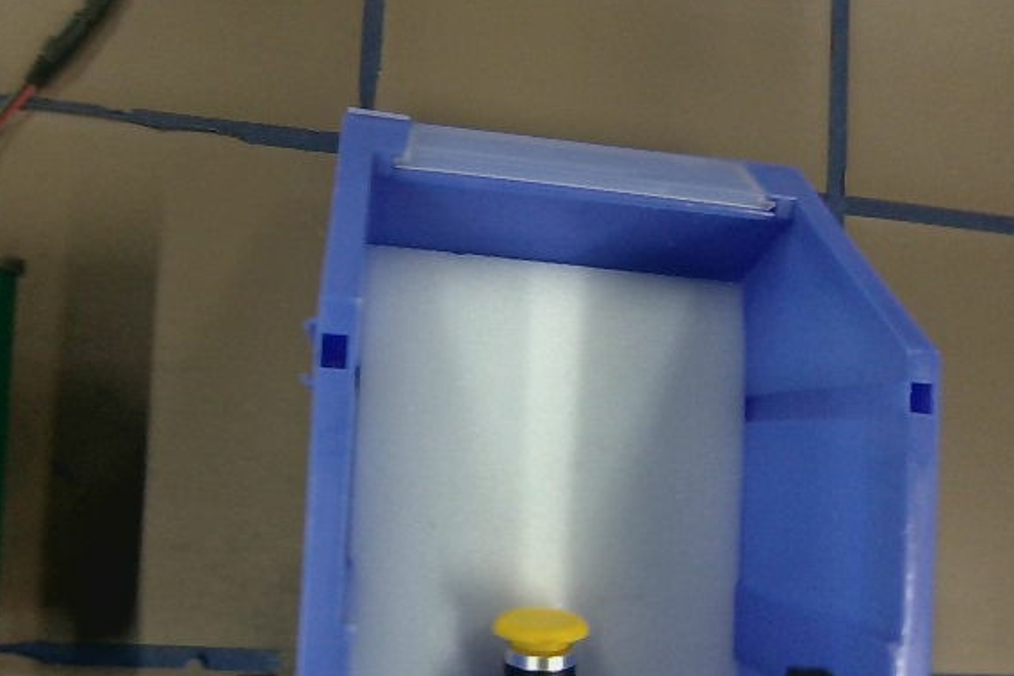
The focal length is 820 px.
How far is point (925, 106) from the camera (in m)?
0.424
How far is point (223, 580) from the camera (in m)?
0.381
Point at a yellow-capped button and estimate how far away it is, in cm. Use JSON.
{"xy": [539, 632], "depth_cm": 36.0}
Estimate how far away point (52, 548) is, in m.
0.373
